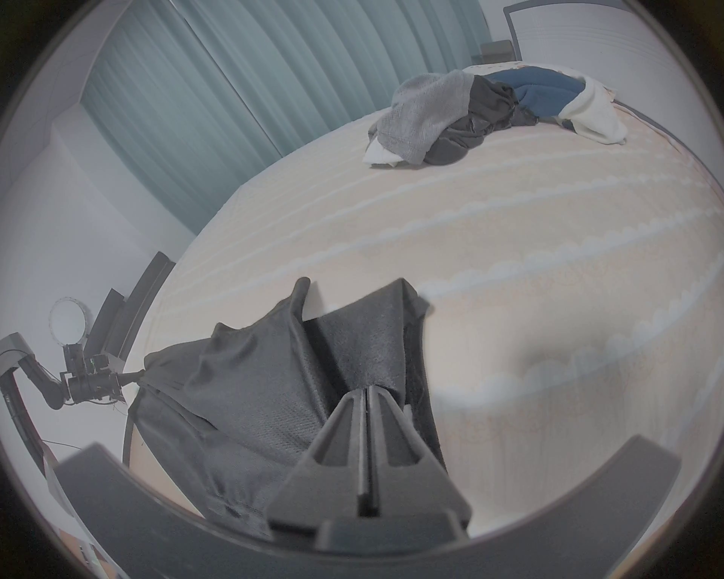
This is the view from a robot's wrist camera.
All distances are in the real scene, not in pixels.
The vector from the point at (x=422, y=267) to the point at (x=516, y=224) has a length of 9.2 centimeters.
Looking at the point at (x=493, y=152) and the point at (x=422, y=267), what sits nearer the lens is the point at (x=422, y=267).
The distance of the point at (x=434, y=249) from the point at (x=516, y=139) is about 27.1 centimeters.
Along the camera's viewing axis, the point at (x=516, y=139) is 20.5 centimeters out.
Measured from the camera, the point at (x=414, y=263) is 15.8 centimeters away.
Ranking the point at (x=194, y=333) and the point at (x=434, y=249) by depth, the farther comes out as the point at (x=194, y=333).
Relative to the camera, the point at (x=516, y=224) sits at a depth of 13.5 centimeters.
